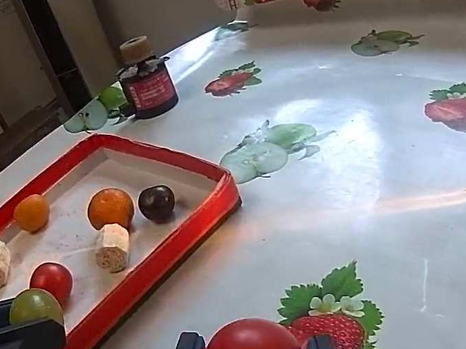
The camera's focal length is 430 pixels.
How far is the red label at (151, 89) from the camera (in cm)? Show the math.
Real span ≈ 5.1 cm
Edges: (130, 98), (172, 82)
Span in the image = √((172 - 130)² + (98 - 82)²) = 45 px
Depth = focal length · real span / span in the image = 430 · 5.1 / 45 = 48.7 cm
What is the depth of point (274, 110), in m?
0.407
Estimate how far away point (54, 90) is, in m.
1.941
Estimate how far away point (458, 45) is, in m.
0.434
